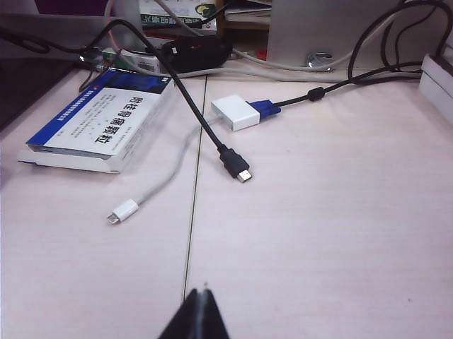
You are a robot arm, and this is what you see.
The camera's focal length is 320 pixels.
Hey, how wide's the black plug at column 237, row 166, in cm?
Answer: Around 2.0 centimeters, I'd say.
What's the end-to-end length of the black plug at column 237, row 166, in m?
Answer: It's 0.045 meters long.
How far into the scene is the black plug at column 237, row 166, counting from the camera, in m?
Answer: 0.321 meters or so.
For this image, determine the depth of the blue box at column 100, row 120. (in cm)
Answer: 36.1 centimeters, roughly.
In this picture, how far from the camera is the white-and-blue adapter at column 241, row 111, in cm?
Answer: The white-and-blue adapter at column 241, row 111 sits about 40.0 centimeters away.
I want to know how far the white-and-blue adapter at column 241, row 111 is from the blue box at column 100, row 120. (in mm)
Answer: ~164 millimeters
